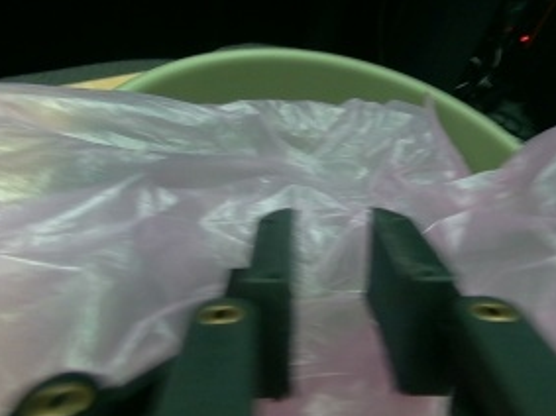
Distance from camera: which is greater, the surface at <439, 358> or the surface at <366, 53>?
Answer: The surface at <366, 53> lies farther out.
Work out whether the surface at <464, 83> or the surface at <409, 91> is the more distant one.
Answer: The surface at <464, 83> is more distant.
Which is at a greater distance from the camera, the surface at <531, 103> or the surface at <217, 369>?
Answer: The surface at <531, 103> is farther.
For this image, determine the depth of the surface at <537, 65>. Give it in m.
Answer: About 1.68 m from the camera.
